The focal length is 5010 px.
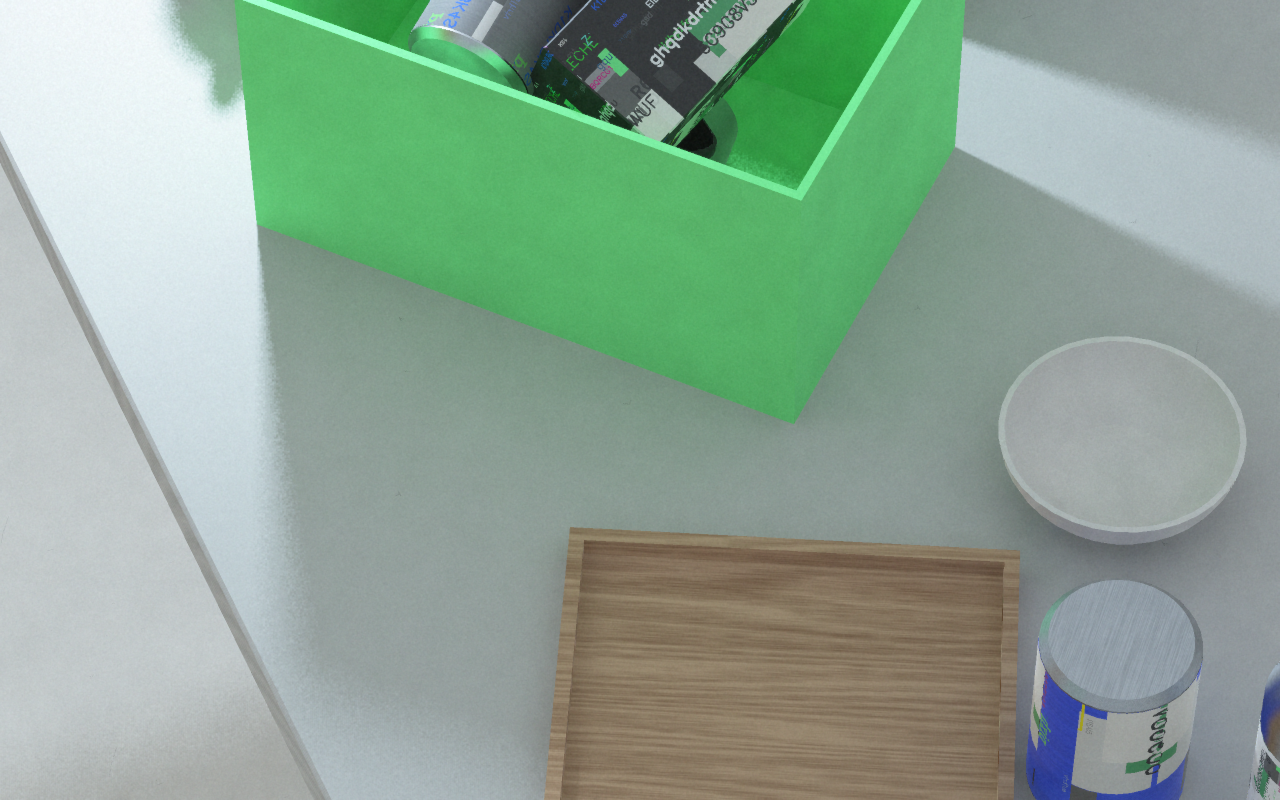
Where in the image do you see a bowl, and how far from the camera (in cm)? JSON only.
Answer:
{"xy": [1121, 439], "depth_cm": 245.2}

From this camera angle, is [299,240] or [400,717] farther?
[299,240]

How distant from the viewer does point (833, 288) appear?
8.015 ft

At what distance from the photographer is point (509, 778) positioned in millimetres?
2336

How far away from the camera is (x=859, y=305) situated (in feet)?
8.213

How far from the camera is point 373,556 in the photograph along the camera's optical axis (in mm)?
2415

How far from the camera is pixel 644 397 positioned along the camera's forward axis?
2474 mm

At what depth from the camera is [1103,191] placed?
2.556 metres

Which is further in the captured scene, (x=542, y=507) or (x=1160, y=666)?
(x=542, y=507)

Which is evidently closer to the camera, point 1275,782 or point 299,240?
point 1275,782

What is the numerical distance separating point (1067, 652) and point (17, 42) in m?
0.707

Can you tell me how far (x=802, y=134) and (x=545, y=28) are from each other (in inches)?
8.42

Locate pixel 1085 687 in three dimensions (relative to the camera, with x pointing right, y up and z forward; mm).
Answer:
(199, -128, 2232)

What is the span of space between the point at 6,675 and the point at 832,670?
1.109 meters

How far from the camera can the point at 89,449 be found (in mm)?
3466

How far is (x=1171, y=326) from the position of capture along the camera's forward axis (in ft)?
8.205

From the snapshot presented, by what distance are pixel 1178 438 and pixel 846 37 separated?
274 mm

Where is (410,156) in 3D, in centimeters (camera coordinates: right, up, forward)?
(-11.2, 11.9, 244.2)
